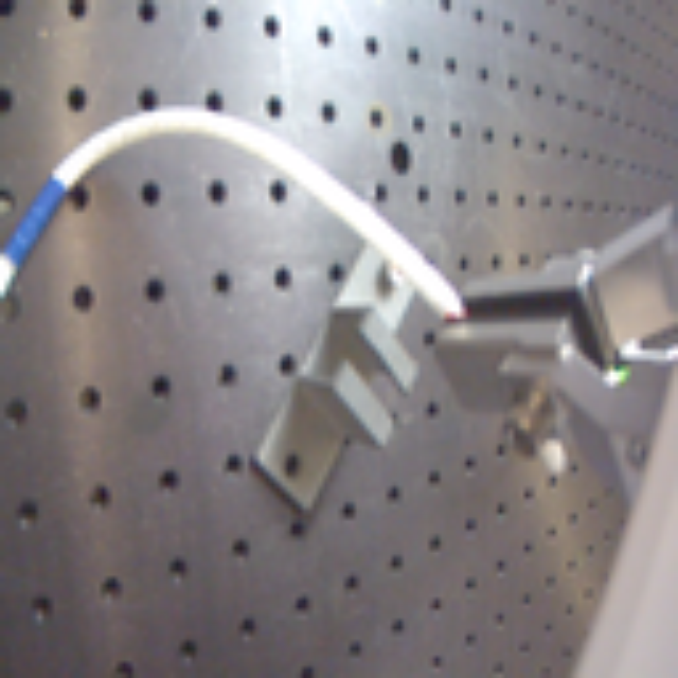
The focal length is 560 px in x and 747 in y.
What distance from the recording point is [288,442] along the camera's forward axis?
211 mm

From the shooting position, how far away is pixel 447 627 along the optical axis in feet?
0.889

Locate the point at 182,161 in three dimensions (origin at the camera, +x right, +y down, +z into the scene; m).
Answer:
(-0.057, -0.048, 0.187)

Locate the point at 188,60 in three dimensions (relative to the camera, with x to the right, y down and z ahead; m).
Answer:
(-0.056, -0.076, 0.185)

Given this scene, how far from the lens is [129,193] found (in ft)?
0.578

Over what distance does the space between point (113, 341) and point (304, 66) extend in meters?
0.110

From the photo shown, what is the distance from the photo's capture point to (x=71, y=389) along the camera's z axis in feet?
0.547

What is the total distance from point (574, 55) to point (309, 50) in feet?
0.702

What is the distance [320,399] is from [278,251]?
45 millimetres

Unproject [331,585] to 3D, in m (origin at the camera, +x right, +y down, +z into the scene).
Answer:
(-0.006, 0.077, 0.229)

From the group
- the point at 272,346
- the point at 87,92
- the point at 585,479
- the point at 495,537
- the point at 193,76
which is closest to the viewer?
the point at 87,92

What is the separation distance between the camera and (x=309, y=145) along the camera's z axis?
0.709 ft

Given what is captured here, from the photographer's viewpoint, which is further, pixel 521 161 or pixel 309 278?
pixel 521 161

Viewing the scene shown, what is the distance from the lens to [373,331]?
201 millimetres

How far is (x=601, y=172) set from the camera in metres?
0.348

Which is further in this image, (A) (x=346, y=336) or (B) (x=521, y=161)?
(B) (x=521, y=161)

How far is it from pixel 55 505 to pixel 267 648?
3.76 inches

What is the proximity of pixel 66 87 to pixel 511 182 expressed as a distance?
8.77 inches

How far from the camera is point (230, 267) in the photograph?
0.199m

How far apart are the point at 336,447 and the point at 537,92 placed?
0.675 feet

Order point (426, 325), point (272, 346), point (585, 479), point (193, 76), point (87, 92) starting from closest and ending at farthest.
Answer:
1. point (87, 92)
2. point (193, 76)
3. point (272, 346)
4. point (426, 325)
5. point (585, 479)

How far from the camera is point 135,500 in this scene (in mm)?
180
